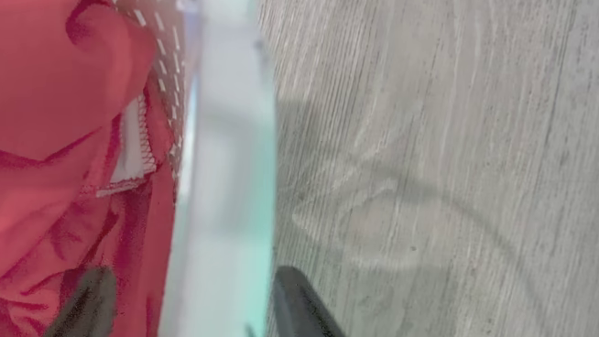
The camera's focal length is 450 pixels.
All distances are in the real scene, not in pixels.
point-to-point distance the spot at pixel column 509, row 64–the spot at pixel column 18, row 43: 8 inches.
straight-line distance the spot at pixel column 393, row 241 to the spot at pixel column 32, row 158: 6 inches.
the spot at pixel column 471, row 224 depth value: 9 inches.
